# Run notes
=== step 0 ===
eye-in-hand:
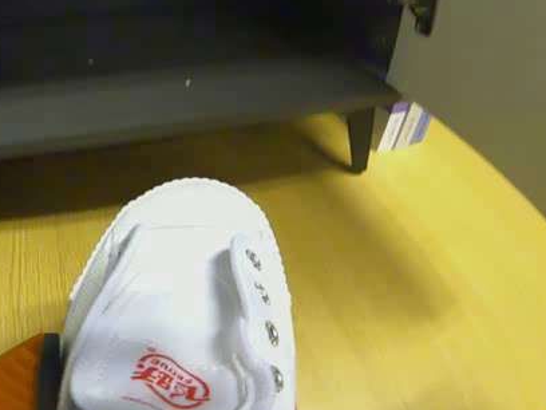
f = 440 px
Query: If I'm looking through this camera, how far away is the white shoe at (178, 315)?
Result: 12.5 centimetres
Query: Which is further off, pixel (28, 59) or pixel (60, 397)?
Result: Pixel (28, 59)
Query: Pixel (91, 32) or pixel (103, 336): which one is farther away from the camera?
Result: Pixel (91, 32)
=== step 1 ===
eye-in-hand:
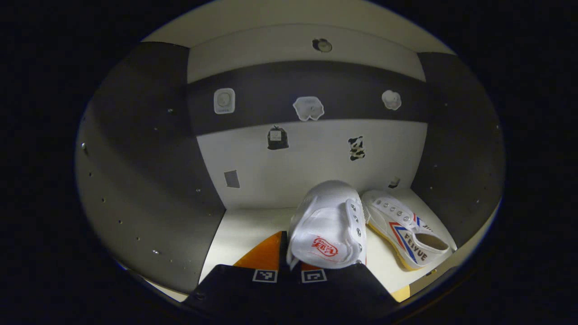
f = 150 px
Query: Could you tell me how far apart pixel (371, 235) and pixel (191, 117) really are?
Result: 40.2 centimetres
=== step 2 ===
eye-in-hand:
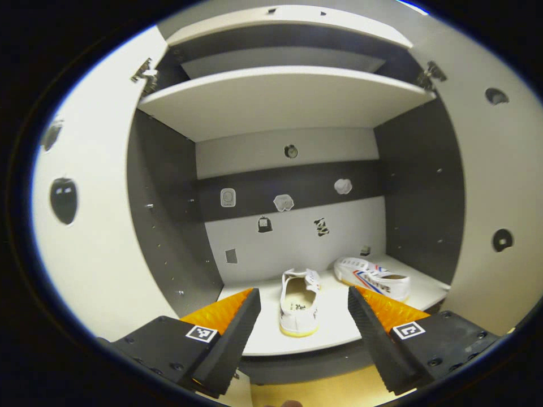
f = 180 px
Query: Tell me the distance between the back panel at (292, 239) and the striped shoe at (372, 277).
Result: 22.2 centimetres
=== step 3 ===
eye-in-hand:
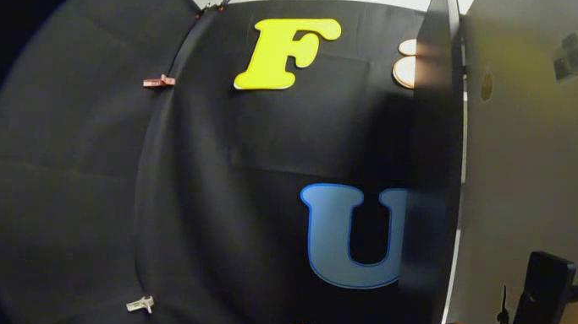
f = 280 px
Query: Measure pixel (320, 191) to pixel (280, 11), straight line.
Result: 69.3 centimetres
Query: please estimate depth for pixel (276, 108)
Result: 72.4 centimetres
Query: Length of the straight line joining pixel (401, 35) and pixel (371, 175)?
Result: 53.1 centimetres
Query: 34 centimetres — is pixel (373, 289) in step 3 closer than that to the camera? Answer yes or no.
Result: No
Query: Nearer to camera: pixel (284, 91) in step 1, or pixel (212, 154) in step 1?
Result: Pixel (284, 91) in step 1
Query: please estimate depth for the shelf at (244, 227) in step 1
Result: 25.3 centimetres
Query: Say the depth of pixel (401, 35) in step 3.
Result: 72.8 centimetres
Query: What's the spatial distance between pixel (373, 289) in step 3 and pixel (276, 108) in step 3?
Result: 60.0 centimetres
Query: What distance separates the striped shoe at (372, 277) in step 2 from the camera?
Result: 26.5 centimetres
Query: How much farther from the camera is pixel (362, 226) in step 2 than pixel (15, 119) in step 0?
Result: 17.0 centimetres
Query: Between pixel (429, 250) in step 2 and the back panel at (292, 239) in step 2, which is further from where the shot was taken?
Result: The back panel at (292, 239) in step 2
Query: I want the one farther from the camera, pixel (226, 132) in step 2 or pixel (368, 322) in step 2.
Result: Pixel (226, 132) in step 2
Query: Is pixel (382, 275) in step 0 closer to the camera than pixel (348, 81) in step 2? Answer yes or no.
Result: No
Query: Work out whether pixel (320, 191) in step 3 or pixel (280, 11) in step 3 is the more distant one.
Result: Pixel (280, 11) in step 3
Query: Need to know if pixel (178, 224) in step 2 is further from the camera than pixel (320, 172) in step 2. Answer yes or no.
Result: No
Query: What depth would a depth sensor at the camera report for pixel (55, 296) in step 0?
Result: 30.0 centimetres
